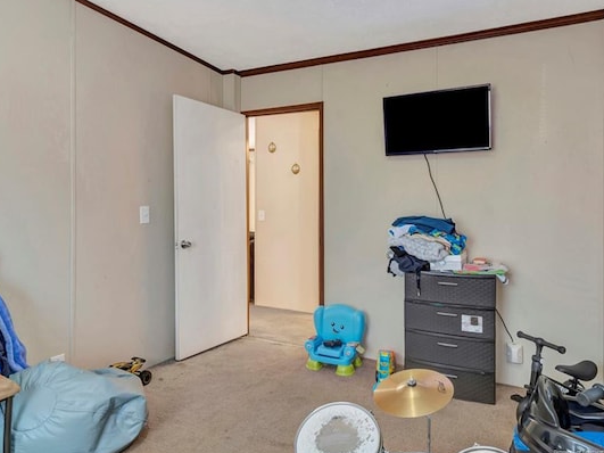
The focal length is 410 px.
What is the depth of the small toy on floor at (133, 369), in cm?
277.1
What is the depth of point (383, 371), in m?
3.010
